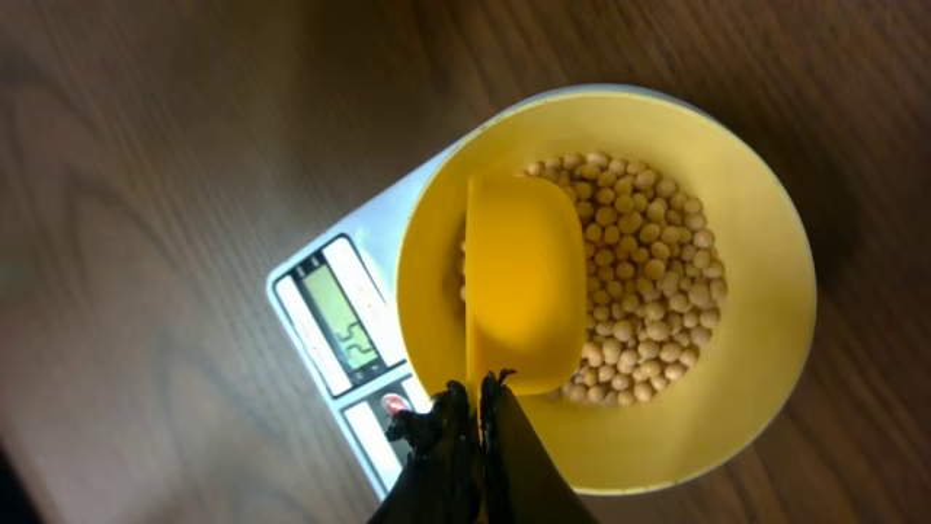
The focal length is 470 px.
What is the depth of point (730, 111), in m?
0.199
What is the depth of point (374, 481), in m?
0.236
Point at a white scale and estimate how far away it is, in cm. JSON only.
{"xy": [330, 284], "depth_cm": 22.9}
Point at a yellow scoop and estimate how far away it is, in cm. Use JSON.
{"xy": [525, 252], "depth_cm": 11.1}
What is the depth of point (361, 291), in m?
0.223
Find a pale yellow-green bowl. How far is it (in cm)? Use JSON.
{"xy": [626, 450], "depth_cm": 15.1}
